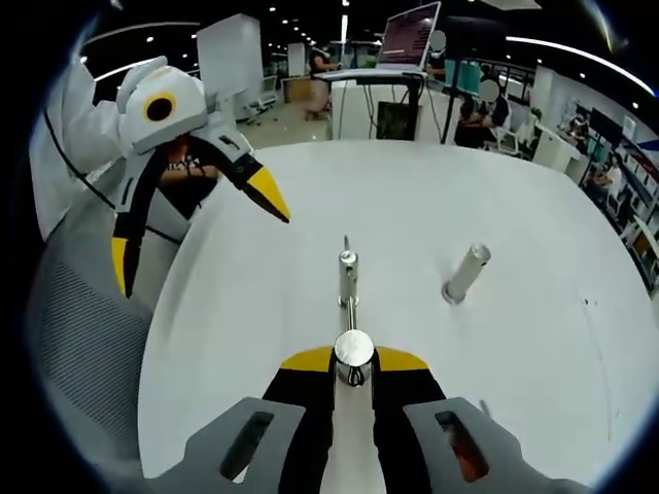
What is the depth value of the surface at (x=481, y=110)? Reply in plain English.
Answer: Looking through the camera, the surface at (x=481, y=110) is about 1.527 m away.
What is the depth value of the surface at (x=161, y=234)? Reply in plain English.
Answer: Looking through the camera, the surface at (x=161, y=234) is about 0.233 m away.
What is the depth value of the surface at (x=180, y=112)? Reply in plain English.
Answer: Looking through the camera, the surface at (x=180, y=112) is about 0.109 m away.
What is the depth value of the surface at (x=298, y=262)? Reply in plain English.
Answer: Looking through the camera, the surface at (x=298, y=262) is about 0.228 m away.
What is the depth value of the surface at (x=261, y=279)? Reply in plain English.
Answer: Looking through the camera, the surface at (x=261, y=279) is about 0.214 m away.
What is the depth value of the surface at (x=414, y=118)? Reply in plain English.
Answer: Looking through the camera, the surface at (x=414, y=118) is about 0.634 m away.
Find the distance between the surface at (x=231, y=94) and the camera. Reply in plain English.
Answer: From the look of it, the surface at (x=231, y=94) is 2.676 m from the camera.
